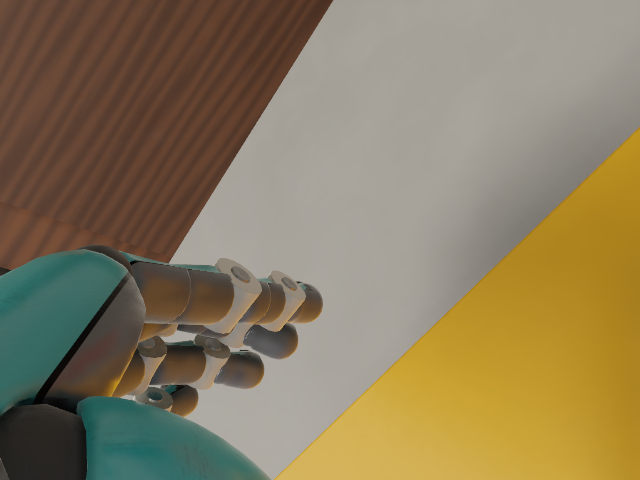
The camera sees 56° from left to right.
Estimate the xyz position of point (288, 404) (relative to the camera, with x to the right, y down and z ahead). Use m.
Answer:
(-0.014, 0.072, 0.261)

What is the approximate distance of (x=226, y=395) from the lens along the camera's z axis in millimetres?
297

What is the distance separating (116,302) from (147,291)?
0.016 m

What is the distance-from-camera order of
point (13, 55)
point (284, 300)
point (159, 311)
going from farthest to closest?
1. point (13, 55)
2. point (284, 300)
3. point (159, 311)

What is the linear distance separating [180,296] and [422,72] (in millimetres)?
198

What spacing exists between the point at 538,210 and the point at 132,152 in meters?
0.881

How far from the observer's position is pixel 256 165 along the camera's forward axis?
34.6cm

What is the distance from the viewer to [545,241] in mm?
143

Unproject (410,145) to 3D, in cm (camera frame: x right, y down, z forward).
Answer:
(3.9, -4.0, 25.5)

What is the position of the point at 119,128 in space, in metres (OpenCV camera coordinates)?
(-0.320, -0.178, 0.952)

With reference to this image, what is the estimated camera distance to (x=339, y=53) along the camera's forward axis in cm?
31.8

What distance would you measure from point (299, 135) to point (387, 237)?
3.95 inches

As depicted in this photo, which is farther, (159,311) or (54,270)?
(159,311)

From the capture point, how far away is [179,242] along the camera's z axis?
1113 mm

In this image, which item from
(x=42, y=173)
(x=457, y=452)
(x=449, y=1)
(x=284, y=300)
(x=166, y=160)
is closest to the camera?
(x=284, y=300)

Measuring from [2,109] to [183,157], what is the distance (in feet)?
0.919

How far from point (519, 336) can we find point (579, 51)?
118 mm

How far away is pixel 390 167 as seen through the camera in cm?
26.0

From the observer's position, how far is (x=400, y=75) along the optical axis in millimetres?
275

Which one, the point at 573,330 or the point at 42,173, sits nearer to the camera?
the point at 573,330

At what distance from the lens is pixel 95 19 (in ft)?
2.799

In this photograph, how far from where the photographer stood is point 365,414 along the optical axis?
0.168 m

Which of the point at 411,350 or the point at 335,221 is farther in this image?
the point at 335,221
